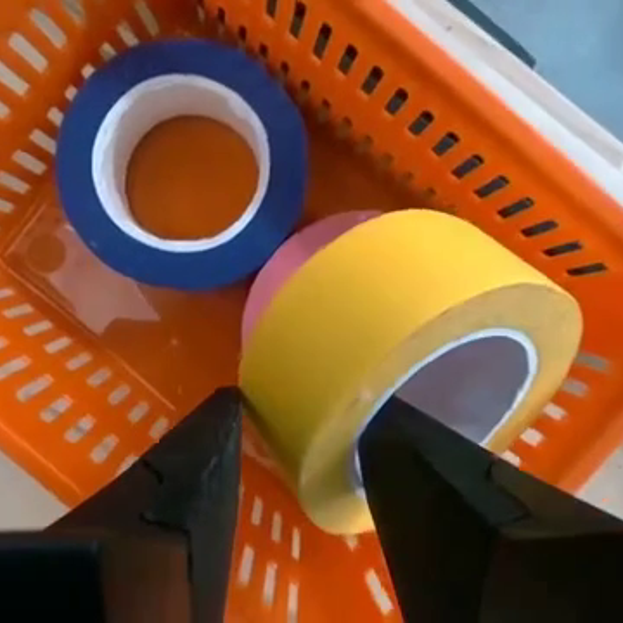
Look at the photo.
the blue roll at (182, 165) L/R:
left
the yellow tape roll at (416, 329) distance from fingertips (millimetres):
35
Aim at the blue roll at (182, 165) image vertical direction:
up
